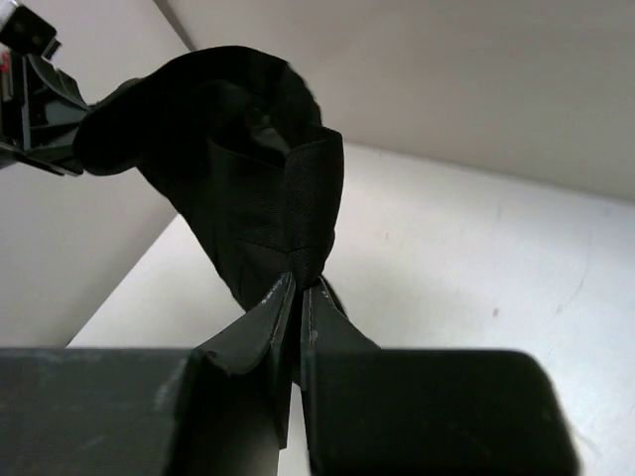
Q: closer to camera: the spot at (x=577, y=334) or the spot at (x=346, y=185)?
A: the spot at (x=577, y=334)
Q: Give the depth of the spot at (x=116, y=211) relative to the camera. Measure in centimeters. Spell it out.
A: eighty-five centimetres
Q: Distance of the spot at (x=26, y=76) from the lens? Measure in centimeters. Spell it out.
A: thirty-seven centimetres
Q: 20 centimetres — is the spot at (x=620, y=402) closer than that to the camera? True or false?
A: false
Q: Please report the distance between the lens and the spot at (x=592, y=351). Measure in centimeters. Spell it out.
A: forty-six centimetres
Q: Kindly provide the distance between the spot at (x=592, y=351) and the spot at (x=26, y=76). Measure in centimeters. Spell it out.
A: sixty-eight centimetres
Q: How far away from the viewer does the spot at (x=21, y=60) sit? Measure in centimeters. Spell it out.
A: thirty-eight centimetres
